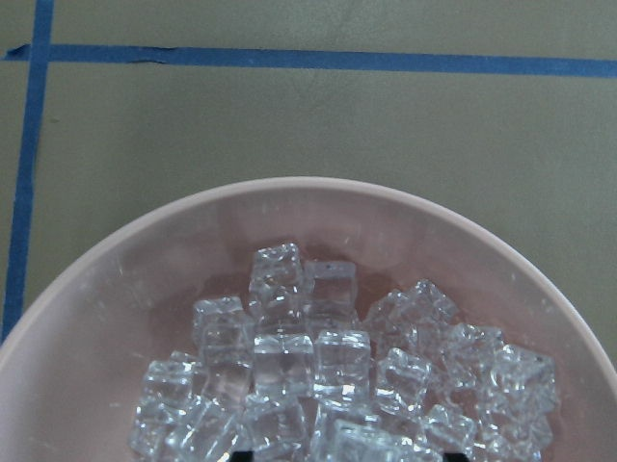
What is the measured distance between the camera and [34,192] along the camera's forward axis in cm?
23.3

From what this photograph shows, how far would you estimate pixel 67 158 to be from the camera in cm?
23.5

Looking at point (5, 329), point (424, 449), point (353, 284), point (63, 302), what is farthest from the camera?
point (5, 329)

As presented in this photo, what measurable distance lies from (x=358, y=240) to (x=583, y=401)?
3.52 inches

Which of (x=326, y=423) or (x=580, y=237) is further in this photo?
(x=580, y=237)

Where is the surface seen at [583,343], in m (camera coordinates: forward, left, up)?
(0.133, -0.082, -0.034)

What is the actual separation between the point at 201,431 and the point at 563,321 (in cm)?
14.0

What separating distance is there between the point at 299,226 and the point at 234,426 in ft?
0.291

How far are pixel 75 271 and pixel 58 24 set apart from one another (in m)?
0.180

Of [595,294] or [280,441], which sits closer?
[280,441]

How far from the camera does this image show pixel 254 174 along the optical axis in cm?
23.6

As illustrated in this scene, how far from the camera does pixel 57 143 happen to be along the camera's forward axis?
0.236 meters

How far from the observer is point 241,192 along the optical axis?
13.4cm

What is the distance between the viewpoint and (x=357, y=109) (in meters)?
0.241

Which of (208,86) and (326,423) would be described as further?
(208,86)

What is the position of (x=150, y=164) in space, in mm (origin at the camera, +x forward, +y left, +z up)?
(236, 84, 35)

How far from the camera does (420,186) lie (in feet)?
0.779

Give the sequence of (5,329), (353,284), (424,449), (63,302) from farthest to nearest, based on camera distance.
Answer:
(5,329) → (353,284) → (424,449) → (63,302)

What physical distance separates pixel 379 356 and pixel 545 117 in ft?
0.528

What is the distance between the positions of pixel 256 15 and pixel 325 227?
0.487ft

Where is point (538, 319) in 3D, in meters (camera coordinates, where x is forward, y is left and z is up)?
(0.143, -0.074, -0.029)

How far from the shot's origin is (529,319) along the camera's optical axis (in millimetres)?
147

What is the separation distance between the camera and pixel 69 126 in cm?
23.7
